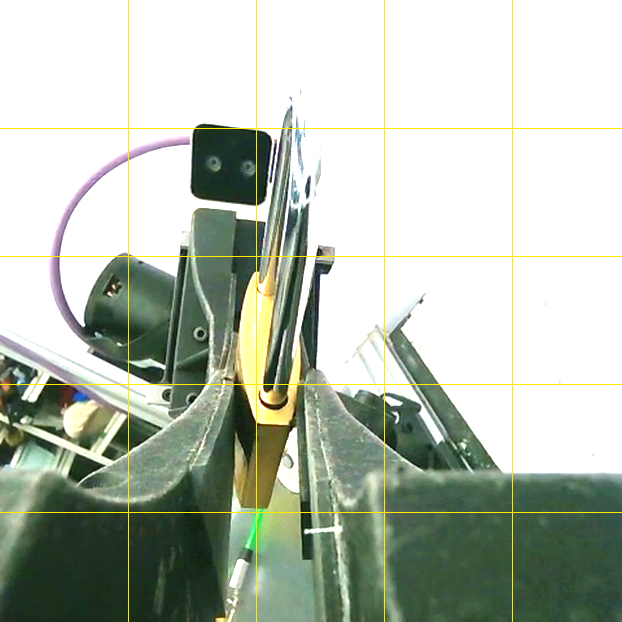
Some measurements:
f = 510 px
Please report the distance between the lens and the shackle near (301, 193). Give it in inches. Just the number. 4
